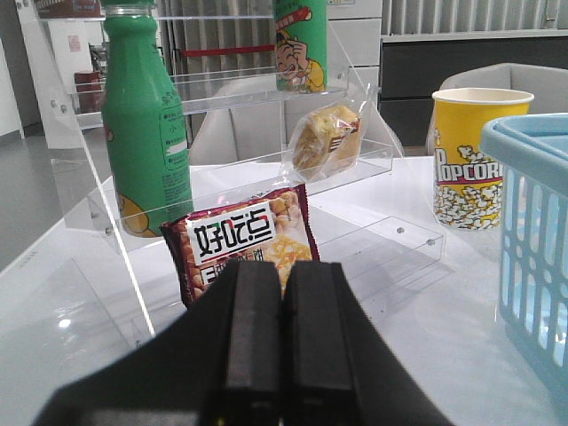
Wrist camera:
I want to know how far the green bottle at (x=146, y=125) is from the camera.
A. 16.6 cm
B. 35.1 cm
B
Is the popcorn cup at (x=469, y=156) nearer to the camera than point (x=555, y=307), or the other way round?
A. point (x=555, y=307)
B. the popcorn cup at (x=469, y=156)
A
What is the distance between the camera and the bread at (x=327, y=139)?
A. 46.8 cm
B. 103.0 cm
A
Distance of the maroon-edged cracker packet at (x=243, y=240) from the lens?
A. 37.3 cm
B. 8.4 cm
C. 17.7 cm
A
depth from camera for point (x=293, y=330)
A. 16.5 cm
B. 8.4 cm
B
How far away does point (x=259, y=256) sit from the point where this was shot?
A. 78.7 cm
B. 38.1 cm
B
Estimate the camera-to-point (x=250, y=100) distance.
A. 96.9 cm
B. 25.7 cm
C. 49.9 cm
C
